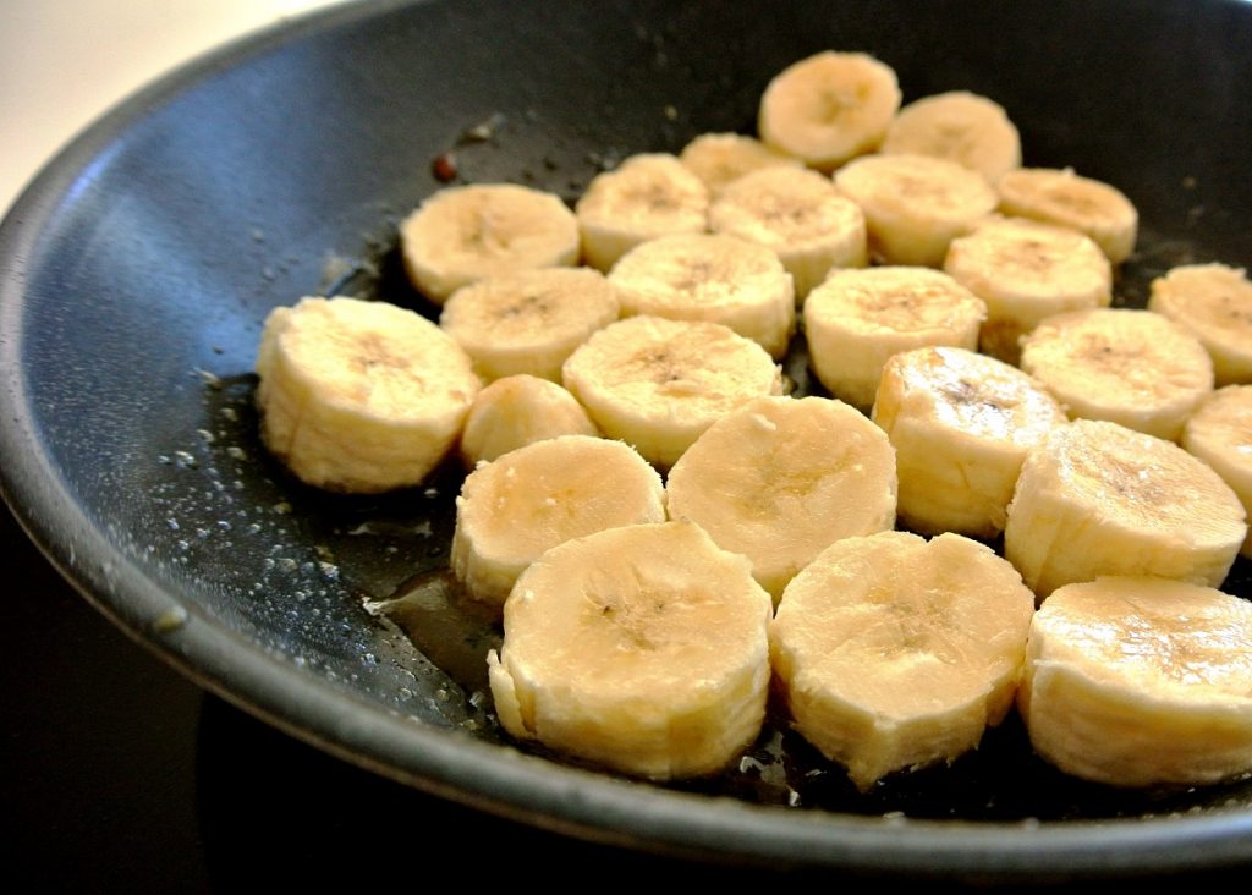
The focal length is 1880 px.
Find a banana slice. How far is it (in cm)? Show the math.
Pixel: (637, 652)
Endpoints: (492, 652), (768, 654)
Size in the image = sqrt((768 - 492)**2 + (654 - 652)**2) = 276 px
Actual size ~ 3.1 cm
Distance = focal length * actual size / size in the image = 1880 * 3.1 / 276 = 21.1 cm
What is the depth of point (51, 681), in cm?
23.2
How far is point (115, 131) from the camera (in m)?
0.266
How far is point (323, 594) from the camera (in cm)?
23.7
